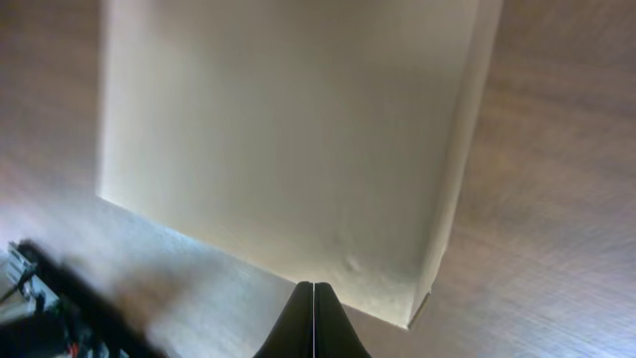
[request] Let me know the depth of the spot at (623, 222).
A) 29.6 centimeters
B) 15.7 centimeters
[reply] B
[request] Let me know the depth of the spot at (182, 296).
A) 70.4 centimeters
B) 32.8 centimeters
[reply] B
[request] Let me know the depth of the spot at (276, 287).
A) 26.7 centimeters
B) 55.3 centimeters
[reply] A
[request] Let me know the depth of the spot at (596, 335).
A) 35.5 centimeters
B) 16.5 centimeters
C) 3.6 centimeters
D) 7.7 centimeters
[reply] B
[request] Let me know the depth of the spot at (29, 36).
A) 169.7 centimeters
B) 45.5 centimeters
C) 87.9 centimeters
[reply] B
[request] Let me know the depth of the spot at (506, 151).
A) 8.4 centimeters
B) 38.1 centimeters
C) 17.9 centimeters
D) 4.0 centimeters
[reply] C
